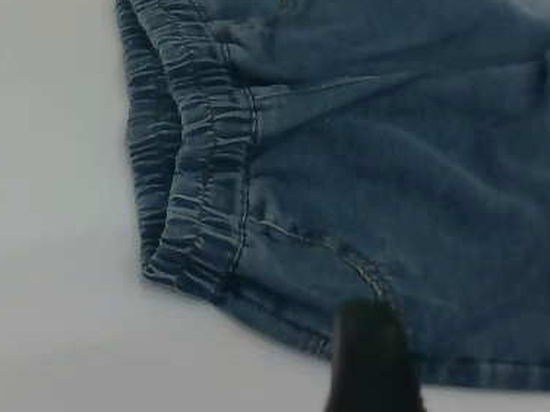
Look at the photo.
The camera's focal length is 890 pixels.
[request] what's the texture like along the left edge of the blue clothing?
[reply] gathered and ribbed
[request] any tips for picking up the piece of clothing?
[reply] pinch a fold of the fabric
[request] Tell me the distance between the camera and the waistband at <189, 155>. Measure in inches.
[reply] About 18.7 in.
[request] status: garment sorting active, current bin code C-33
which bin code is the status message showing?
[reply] C-33
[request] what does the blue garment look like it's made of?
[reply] denim or similar fabric
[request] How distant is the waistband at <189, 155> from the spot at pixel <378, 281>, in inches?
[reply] About 4.7 in.
